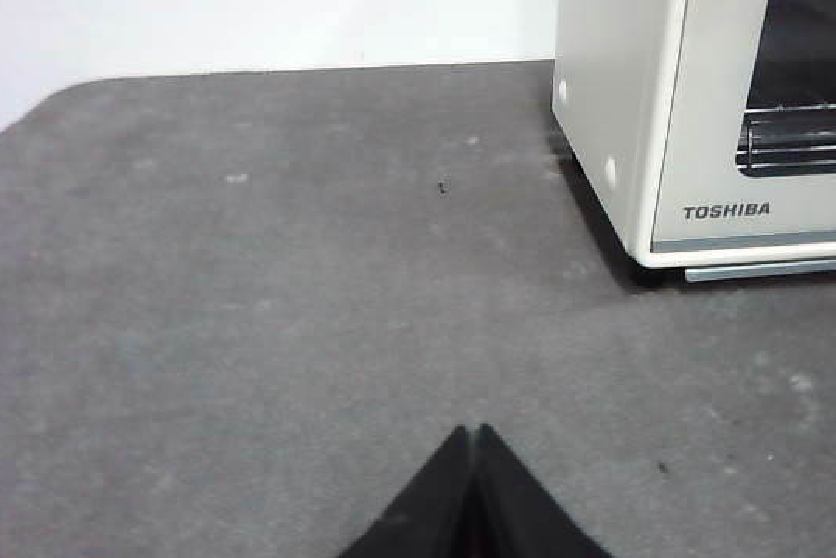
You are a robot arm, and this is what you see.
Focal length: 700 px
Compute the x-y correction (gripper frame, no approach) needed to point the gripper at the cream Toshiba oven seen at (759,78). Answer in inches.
To line the gripper up with the cream Toshiba oven seen at (759,78) in its own frame, it should move 4.6 in right and 1.7 in up.
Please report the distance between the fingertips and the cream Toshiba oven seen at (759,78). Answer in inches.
The fingertips are 9.2 in from the cream Toshiba oven seen at (759,78).
